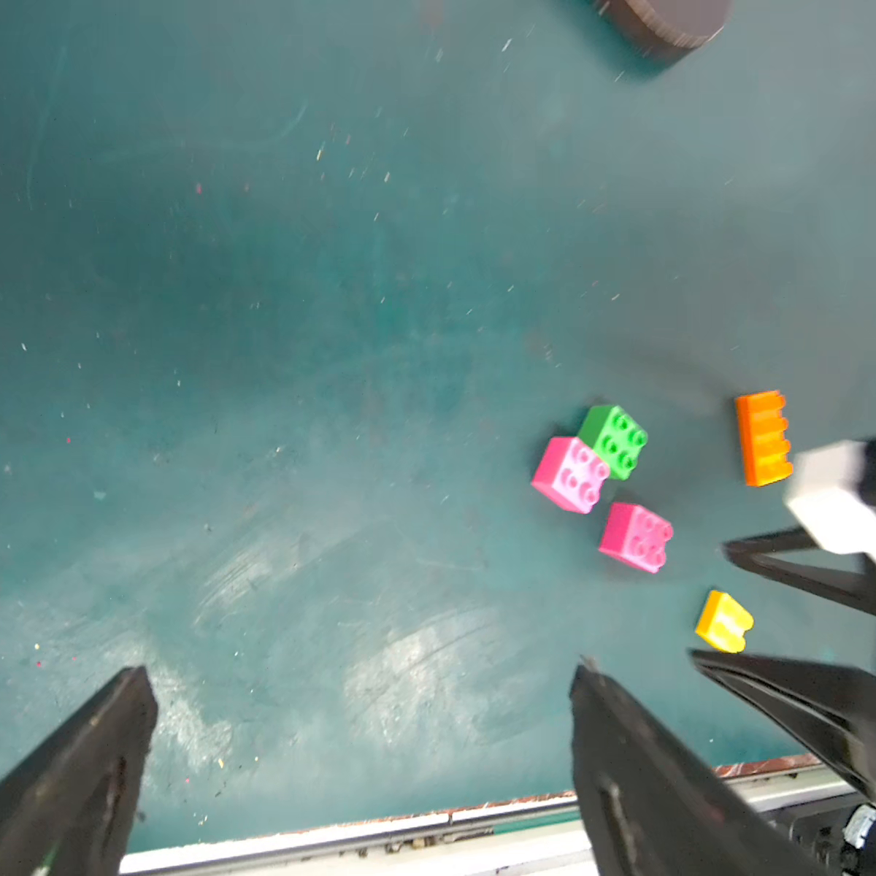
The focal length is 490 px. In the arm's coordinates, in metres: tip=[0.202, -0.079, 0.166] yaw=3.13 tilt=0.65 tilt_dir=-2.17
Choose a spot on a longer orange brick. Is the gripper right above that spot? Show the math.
Longer orange brick: pixel (763, 438)
Spot straight below the gripper: (245, 553)
Offset right in the picture ~ 0.377 m
Offset up in the picture ~ 0.052 m
Picture right, in the arm's axes = (cos(yaw), sin(yaw)) = (cos(3.13), sin(3.13)) = (-1.000, 0.012)
Picture up, in the arm's axes = (-sin(yaw), cos(yaw)) = (-0.012, -1.000)
Move = offset right * picture right + offset up * picture up = 0.377 * (-1.000, 0.012) + 0.052 * (-0.012, -1.000) = (-0.378, -0.047) m
New position = tip + move = (0.202, -0.079) + (-0.378, -0.047) = (-0.176, -0.126) m
Length of the move = sqrt((-0.378)**2 + (-0.047)**2) = 0.381 m
Lined up (within 0.02 m)? 0.381 >= 0.02, so no
